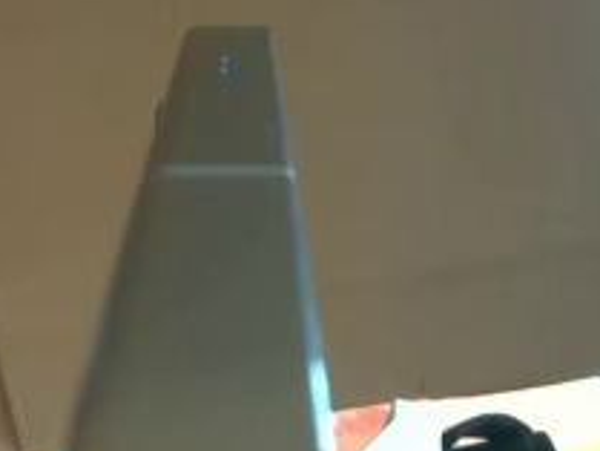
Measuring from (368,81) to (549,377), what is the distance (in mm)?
383

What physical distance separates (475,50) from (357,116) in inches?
4.78

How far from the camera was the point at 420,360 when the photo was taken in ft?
3.23

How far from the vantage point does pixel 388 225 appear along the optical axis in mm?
931

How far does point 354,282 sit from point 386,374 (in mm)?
113

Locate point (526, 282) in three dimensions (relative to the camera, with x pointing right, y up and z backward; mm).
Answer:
(230, -60, -968)

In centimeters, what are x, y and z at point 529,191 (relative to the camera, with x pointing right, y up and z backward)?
(22.3, 3.2, -93.5)

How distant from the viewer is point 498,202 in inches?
36.79

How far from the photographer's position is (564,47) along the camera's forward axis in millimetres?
889

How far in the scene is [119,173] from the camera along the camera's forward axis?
892 millimetres

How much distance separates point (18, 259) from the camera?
91.3 centimetres

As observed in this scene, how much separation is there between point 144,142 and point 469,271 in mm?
349

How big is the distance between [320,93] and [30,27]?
0.881ft

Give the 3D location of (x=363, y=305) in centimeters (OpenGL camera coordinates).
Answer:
(6.3, -8.3, -95.7)

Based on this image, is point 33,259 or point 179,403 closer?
point 179,403

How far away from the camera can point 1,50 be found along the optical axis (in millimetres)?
844

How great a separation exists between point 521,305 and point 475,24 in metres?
0.29

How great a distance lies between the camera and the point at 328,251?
3.065 feet

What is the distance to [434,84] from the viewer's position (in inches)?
35.00
